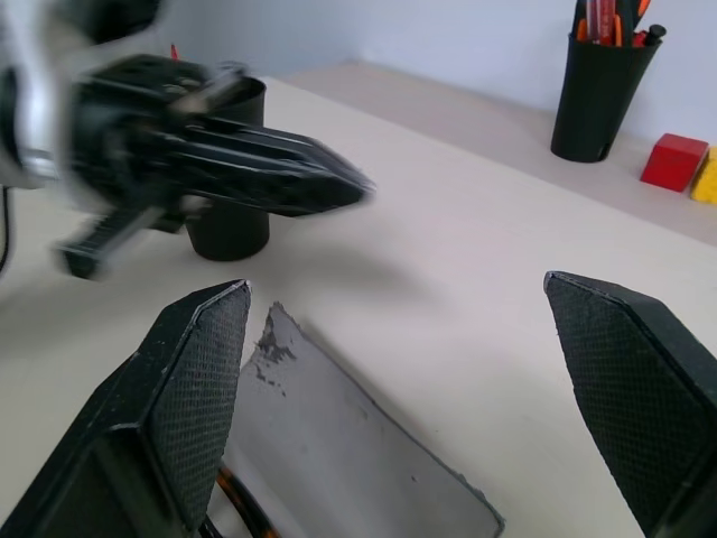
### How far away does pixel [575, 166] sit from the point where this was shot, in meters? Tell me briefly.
0.460 metres or so.

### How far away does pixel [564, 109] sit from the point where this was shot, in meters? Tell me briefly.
0.455 metres or so.

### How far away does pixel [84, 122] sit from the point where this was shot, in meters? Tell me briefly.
0.155 metres or so.

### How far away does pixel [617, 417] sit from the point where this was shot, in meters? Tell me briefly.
0.073 metres or so.

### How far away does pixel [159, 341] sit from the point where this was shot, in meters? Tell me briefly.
0.068 metres or so.

